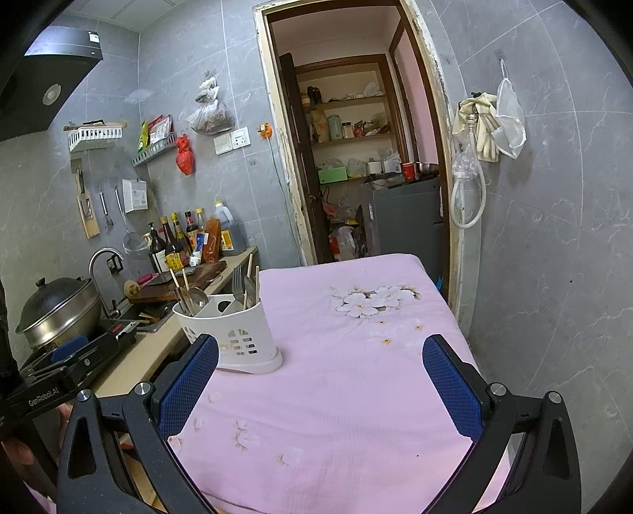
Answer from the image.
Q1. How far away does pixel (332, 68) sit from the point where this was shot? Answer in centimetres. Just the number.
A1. 169.3

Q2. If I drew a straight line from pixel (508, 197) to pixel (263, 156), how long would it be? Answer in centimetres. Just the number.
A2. 99.8

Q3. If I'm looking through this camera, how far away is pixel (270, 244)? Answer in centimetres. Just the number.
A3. 110.5

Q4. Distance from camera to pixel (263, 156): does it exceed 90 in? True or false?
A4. False.

